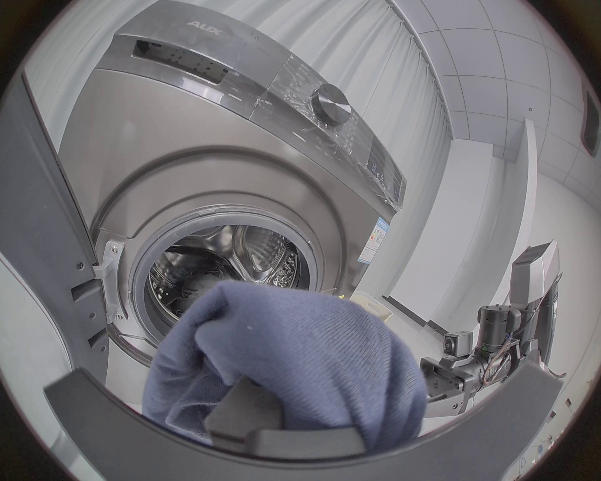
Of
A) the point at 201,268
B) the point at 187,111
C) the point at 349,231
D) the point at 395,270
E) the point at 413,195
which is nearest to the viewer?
the point at 187,111

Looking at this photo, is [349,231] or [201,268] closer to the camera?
[349,231]

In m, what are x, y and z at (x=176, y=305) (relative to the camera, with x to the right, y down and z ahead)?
(-0.330, 0.175, 0.348)

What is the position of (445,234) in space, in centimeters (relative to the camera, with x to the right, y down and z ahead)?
(205.8, -7.7, 181.2)

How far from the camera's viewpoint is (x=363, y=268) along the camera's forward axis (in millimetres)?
379

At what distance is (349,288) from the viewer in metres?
0.384

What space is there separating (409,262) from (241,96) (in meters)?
2.660

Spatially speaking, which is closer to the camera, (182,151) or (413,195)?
(182,151)

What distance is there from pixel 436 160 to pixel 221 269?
8.553 ft

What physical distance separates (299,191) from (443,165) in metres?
2.848

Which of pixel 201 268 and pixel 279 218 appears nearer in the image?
pixel 279 218

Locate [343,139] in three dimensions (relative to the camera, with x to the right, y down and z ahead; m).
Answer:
(0.063, -0.144, 0.207)

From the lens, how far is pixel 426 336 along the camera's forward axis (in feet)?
4.804

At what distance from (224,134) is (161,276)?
49.6 centimetres

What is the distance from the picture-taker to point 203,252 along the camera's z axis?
46.0cm

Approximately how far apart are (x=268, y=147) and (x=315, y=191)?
9.3 cm

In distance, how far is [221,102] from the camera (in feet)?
0.407

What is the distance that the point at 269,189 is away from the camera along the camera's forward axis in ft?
0.661

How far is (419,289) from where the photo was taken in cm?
194.9

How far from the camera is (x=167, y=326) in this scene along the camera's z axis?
23.1 cm

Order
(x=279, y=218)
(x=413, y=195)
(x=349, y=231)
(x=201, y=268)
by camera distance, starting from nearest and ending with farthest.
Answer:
(x=279, y=218)
(x=349, y=231)
(x=201, y=268)
(x=413, y=195)

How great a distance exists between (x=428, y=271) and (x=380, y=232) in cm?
229.5

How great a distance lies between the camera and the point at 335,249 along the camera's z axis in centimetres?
30.8
